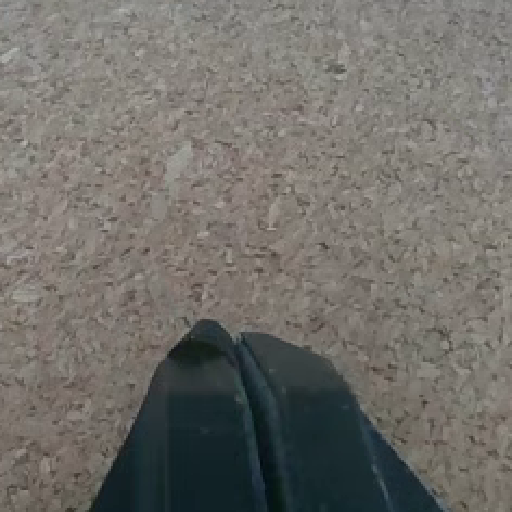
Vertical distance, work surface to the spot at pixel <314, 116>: 0 in
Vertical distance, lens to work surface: 3 in
